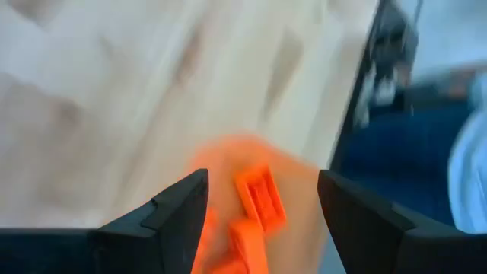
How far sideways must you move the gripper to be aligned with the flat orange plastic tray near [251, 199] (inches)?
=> left 0.2 in
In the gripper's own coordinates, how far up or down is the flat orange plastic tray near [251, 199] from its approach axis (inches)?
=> down 3.0 in
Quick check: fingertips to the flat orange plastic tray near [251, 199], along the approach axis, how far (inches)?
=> ~4.1 in
